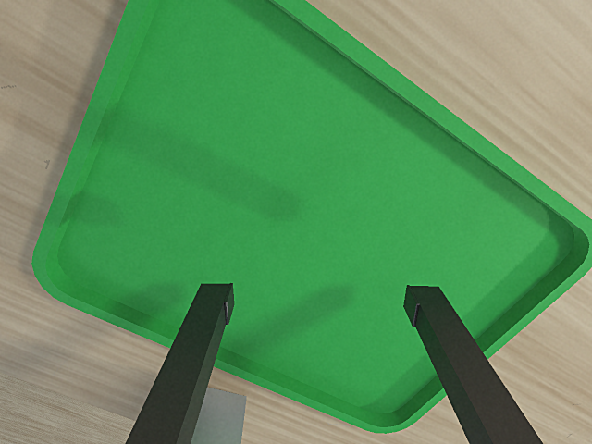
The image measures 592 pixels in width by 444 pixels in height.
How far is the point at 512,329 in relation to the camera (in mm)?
192

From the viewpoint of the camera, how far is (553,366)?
0.733 ft

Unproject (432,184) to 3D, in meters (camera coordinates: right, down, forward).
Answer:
(0.065, -0.018, 0.165)

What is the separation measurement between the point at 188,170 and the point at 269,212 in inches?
1.68

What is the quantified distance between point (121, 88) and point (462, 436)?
0.305 meters

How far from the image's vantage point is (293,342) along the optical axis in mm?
205

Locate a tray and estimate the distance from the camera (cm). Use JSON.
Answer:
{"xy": [296, 207], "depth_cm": 16.9}

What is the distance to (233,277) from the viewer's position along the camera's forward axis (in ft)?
0.605

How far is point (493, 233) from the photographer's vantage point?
17.7 cm

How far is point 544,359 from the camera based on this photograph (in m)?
0.220

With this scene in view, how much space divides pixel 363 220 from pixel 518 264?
0.295 ft

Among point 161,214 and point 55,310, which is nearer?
point 161,214

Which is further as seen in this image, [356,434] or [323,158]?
[356,434]

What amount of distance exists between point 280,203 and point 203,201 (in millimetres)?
37

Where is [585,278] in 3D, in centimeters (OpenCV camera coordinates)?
(16.4, 3.2, 19.5)

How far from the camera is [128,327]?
0.185m

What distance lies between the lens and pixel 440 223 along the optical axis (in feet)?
0.572
